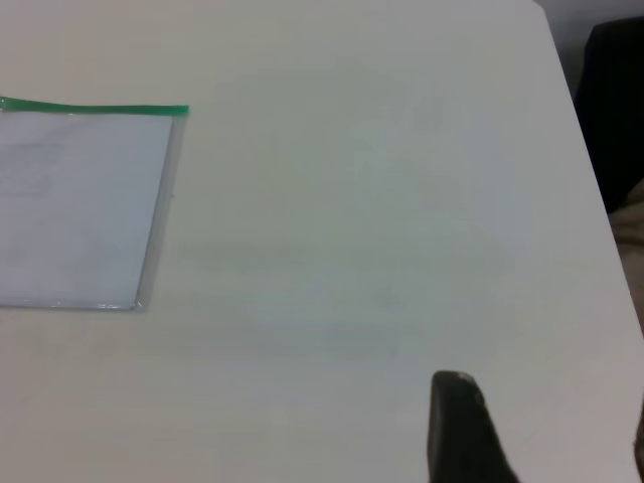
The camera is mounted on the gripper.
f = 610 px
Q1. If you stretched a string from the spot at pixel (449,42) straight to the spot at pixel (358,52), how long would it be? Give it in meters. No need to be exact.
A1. Roughly 0.10 m

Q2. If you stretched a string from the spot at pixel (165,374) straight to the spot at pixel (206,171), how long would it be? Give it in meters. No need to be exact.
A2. Roughly 0.21 m

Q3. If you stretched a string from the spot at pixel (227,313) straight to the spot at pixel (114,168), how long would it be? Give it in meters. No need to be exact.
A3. Roughly 0.19 m

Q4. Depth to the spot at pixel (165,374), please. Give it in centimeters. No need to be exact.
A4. Roughly 49 cm

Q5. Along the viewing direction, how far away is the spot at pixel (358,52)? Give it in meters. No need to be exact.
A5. Roughly 0.69 m

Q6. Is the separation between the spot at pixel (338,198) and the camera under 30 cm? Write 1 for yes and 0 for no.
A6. 0

